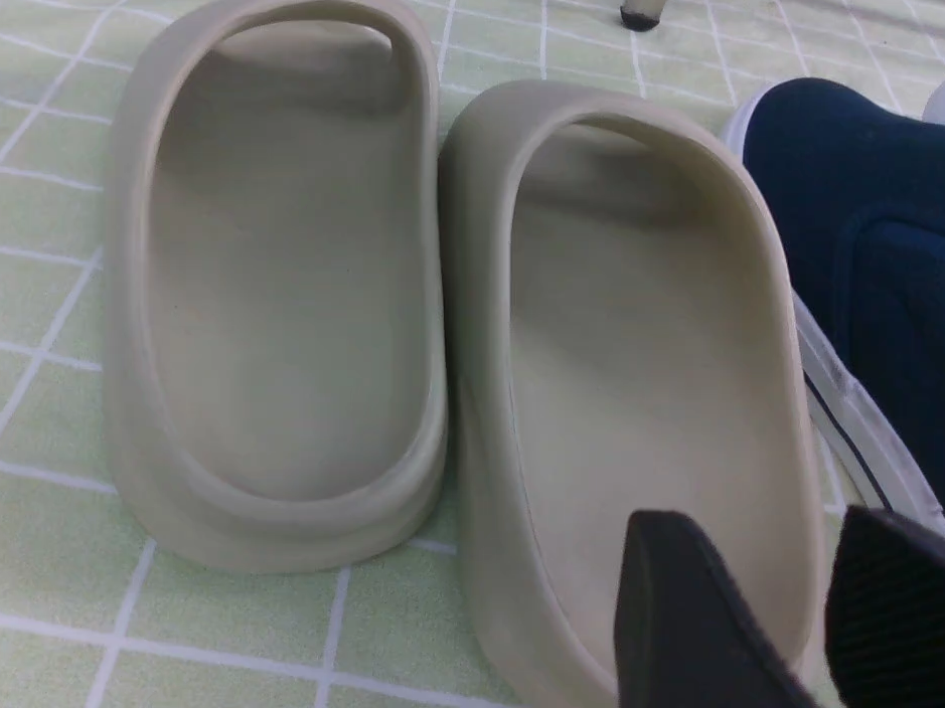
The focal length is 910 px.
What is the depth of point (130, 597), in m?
0.210
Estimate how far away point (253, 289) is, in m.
0.268
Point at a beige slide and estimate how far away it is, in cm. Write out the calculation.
Position in the image: (275, 377)
Edges: (106, 278), (439, 278)
Size in pixels = 439 - 106 = 333 px
True size ≈ 8.5 cm
Distance from the camera = focal length × true size / size in pixels = 910 × 8.5 / 333 = 23.2 cm
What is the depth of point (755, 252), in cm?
25.7
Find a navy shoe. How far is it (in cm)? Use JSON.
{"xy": [906, 198], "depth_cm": 28.7}
